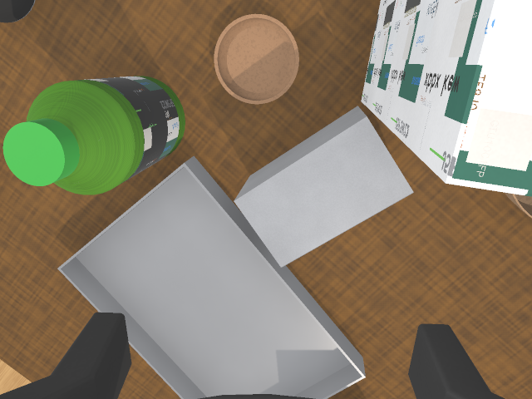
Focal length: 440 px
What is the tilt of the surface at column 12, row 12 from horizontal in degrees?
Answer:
90°
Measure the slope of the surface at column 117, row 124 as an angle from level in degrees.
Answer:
55°
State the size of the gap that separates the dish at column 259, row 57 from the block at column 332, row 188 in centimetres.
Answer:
3.5 cm
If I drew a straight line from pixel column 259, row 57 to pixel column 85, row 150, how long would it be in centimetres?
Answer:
14.1 cm
